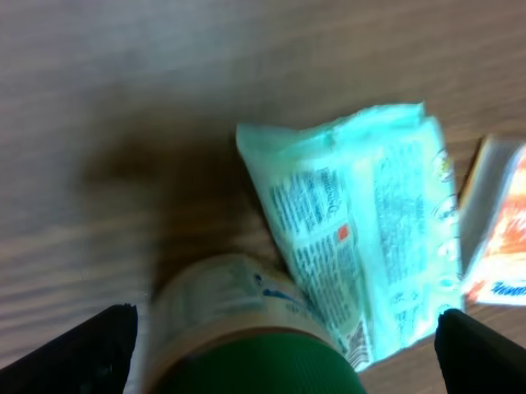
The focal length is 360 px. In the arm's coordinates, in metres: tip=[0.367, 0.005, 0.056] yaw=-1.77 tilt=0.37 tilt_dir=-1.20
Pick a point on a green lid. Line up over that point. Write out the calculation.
Green lid: at (285, 362)
Going straight down, the gripper lands at: (283, 317)
Error right in the image ≈ -0.003 m
Error up in the image ≈ -0.004 m
Image right, in the arm's axes = (cos(yaw), sin(yaw)) = (cos(-1.77), sin(-1.77)) = (-0.198, -0.980)
Image up, in the arm's axes = (-sin(yaw), cos(yaw)) = (0.980, -0.198)
Move = error right * image right + error up * image up = -0.003 * (-0.198, -0.980) + (-0.004) * (0.980, -0.198) = (-0.003, 0.004) m
Goal = tip + move = (0.367, 0.005) + (-0.003, 0.004) = (0.364, 0.009) m
Length of the move = sqrt((-0.003)^2 + 0.004^2) = 0.005 m
Lined up already (within 0.02 m)? 0.005 < 0.02, so yes
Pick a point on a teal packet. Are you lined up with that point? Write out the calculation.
Teal packet: at (353, 180)
Going straight down, the gripper lands at: (283, 317)
Error right in the image ≈ 0.035 m
Error up in the image ≈ 0.032 m
Image right, in the arm's axes = (cos(yaw), sin(yaw)) = (cos(-1.77), sin(-1.77)) = (-0.198, -0.980)
Image up, in the arm's axes = (-sin(yaw), cos(yaw)) = (0.980, -0.198)
Move = error right * image right + error up * image up = 0.035 * (-0.198, -0.980) + 0.032 * (0.980, -0.198) = (0.024, -0.041) m
Goal = tip + move = (0.367, 0.005) + (0.024, -0.041) = (0.391, -0.036) m
Length of the move = sqrt(0.024^2 + (-0.041)^2) = 0.048 m
Lined up (within 0.02 m)? 0.048 >= 0.02, so no
